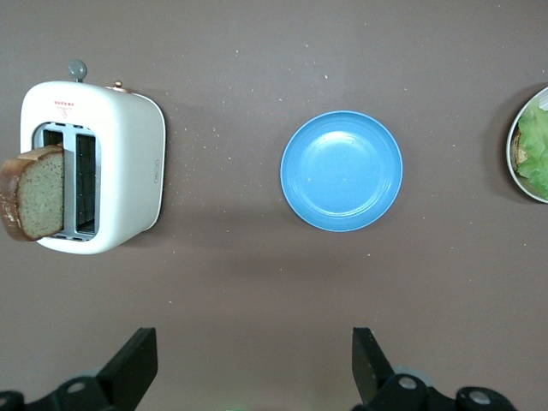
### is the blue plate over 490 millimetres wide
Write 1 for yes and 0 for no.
0

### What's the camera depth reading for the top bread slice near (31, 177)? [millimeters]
368 millimetres

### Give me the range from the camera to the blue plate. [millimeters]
558 millimetres

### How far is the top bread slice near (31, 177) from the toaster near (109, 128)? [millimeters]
101 millimetres

